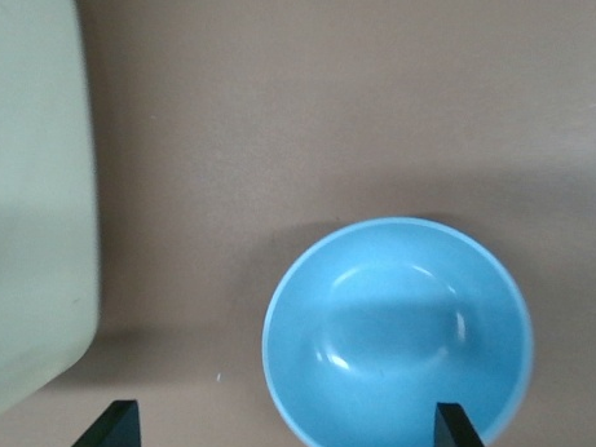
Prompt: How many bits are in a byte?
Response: Eight bits

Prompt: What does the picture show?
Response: A top-down view of a brownish surface with a round, shiny bowl in light blue, part of a pale greenish-white object at the left, and two dark gripper fingertips at the bottom edge.

Prompt: Tell me the distance between the camera and the blue bowl at (398, 343). Round it.
Response: 11 inches

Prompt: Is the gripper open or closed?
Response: Open

Prompt: how far away is point (497, 181) from the camera in this shot
Round it.
Response: 11 inches

Prompt: Give an estimate of the distance between point (511, 51) and the blue bowl at (398, 343). Round it.
Response: 7 inches

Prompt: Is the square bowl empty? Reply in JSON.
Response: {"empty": true, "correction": "The bowl is round, not square."}

